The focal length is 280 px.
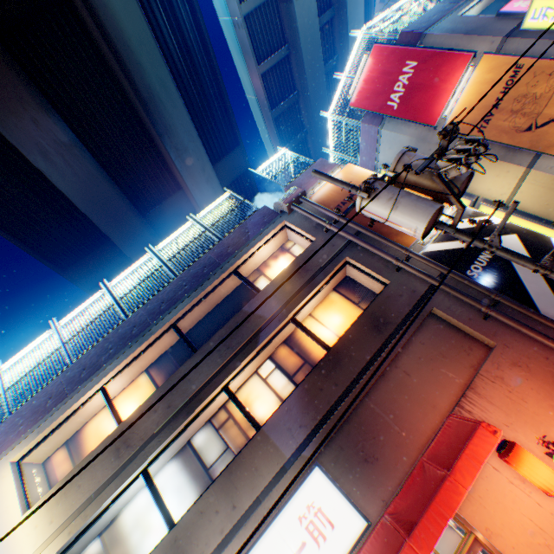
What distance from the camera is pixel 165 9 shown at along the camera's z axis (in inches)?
648

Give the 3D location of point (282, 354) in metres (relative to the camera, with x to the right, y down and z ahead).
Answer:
(0.18, 2.52, 9.01)

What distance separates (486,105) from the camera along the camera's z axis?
1029 cm

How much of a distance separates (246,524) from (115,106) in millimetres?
21486

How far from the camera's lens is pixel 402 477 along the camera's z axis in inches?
242

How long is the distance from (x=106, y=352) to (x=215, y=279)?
4.31 m

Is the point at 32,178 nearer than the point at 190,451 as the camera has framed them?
No

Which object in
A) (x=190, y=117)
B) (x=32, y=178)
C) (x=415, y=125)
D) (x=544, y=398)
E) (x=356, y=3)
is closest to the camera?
(x=544, y=398)

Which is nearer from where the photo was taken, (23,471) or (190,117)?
(23,471)

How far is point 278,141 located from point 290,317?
22.1 metres

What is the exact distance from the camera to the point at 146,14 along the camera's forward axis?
15.9 m

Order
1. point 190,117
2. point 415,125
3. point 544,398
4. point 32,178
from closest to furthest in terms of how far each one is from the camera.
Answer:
point 544,398, point 415,125, point 32,178, point 190,117

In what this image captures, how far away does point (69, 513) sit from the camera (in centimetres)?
682

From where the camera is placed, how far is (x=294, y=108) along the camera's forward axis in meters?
25.4

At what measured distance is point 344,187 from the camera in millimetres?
7711

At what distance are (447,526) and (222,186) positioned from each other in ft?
82.7

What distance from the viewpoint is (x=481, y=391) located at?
21.3 ft

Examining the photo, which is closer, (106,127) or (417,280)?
(417,280)

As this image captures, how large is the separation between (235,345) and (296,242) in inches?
202

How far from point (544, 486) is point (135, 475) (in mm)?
8826

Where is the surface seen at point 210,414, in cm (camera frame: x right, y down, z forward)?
(-200, 414, 837)

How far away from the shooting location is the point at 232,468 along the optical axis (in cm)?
665

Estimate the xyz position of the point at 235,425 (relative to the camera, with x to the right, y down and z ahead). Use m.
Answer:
(-1.20, 4.35, 8.12)
